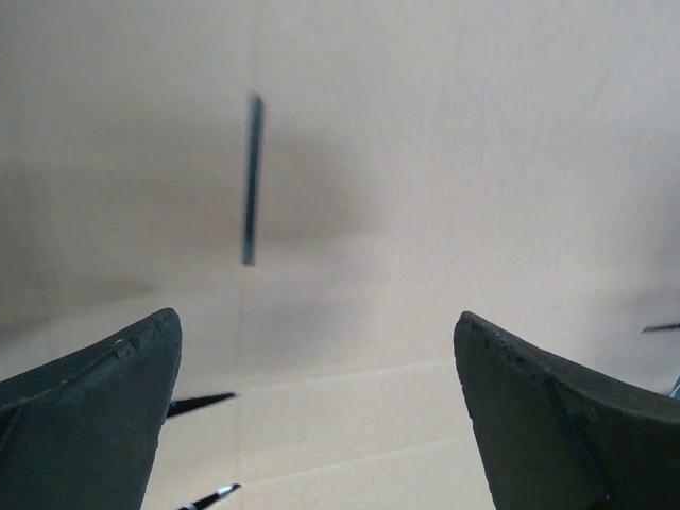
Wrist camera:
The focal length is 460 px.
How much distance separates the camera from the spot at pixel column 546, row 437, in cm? About 8.8 centimetres
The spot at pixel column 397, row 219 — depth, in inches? About 7.4 inches
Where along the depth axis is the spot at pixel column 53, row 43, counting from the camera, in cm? About 12.0 centimetres
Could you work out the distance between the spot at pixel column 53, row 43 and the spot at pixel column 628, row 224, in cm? About 26.6 centimetres
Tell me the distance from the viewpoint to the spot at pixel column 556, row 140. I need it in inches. About 8.0 inches
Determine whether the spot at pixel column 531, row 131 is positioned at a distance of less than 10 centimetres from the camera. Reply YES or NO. NO
